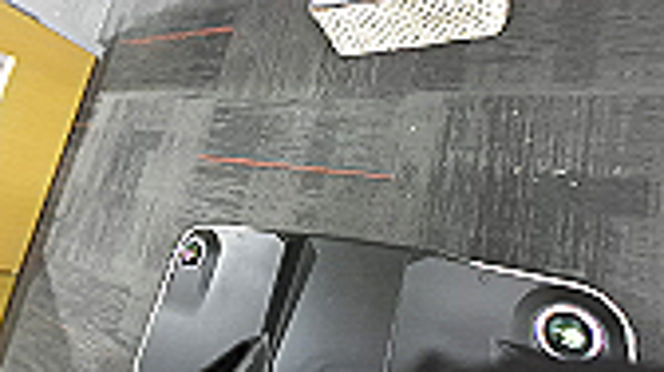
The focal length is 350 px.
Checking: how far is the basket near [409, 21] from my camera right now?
73.6 cm.
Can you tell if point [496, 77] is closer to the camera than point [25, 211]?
Yep.
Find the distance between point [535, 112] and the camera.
66.7 cm.
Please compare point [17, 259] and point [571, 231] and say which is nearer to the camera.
Point [571, 231].
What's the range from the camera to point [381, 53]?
85.7 cm.
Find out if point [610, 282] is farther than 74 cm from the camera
Nope.
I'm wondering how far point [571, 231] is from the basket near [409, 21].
51.6 cm.
